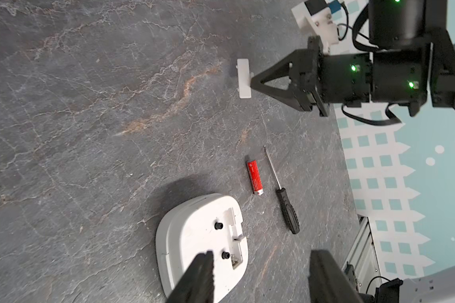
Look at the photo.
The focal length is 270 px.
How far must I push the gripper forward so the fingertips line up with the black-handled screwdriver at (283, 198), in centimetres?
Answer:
I'd say 26.8 centimetres.
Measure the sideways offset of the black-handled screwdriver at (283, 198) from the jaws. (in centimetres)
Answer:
Probably 4.2 centimetres to the right.
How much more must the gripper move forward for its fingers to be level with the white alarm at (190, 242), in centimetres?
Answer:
The white alarm at (190, 242): 10.7 centimetres.
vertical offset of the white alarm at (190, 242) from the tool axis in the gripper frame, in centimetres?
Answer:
For the arm to point straight at the white alarm at (190, 242), its up/down shift in the tool frame is 11.6 centimetres down.
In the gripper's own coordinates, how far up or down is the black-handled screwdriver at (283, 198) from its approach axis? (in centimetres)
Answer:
Shift 21.5 centimetres down.
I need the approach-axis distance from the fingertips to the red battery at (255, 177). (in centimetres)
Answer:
Roughly 24.4 centimetres.
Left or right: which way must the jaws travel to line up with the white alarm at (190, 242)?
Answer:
I'm going with left.
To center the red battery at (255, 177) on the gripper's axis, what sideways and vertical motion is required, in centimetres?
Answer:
Move 0.4 centimetres to the left and 15.7 centimetres down.
